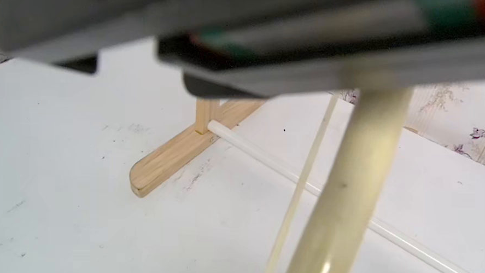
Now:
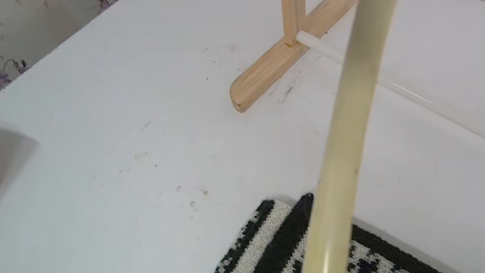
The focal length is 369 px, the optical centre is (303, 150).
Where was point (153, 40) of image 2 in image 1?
[42, 110]
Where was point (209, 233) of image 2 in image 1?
out of view
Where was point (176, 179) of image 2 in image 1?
[50, 272]
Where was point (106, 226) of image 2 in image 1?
out of view
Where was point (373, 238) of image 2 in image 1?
out of view
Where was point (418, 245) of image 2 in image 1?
out of view
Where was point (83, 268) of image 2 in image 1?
out of view
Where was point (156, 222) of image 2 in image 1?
out of view
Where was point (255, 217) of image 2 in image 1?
out of view
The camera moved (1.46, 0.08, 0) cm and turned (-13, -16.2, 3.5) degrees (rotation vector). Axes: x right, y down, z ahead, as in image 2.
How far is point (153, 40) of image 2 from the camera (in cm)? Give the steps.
Same point in image 1: (42, 110)
Lens distortion: small, but non-square pixels can throw off triangulation
Depth by eye ≈ 47.2 cm
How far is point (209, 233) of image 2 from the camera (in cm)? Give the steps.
Same point in image 1: out of view, so can't triangulate
Depth by eye ≈ 33.0 cm
